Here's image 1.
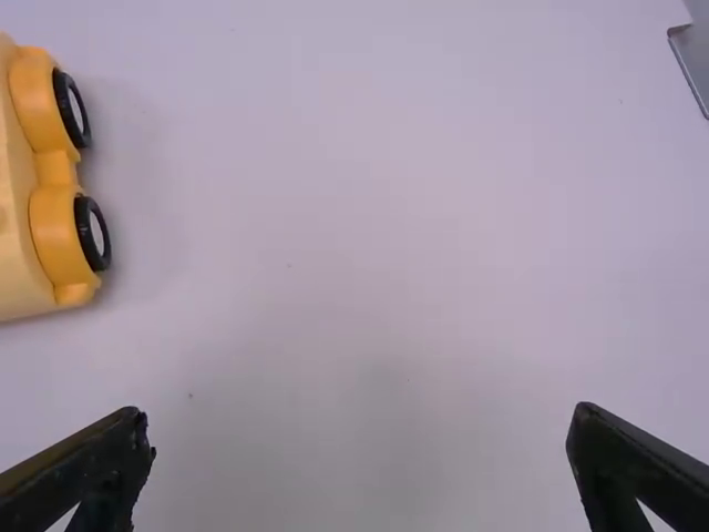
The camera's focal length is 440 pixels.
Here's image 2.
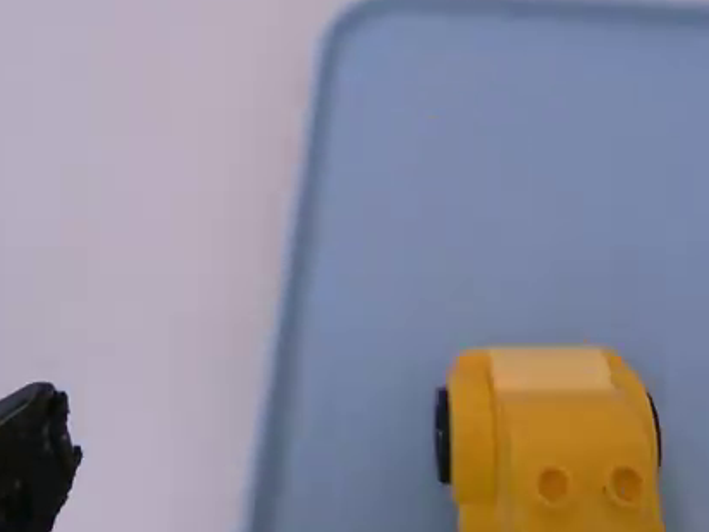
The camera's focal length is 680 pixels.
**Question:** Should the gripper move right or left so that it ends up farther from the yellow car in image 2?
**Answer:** left

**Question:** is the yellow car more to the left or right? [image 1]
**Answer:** left

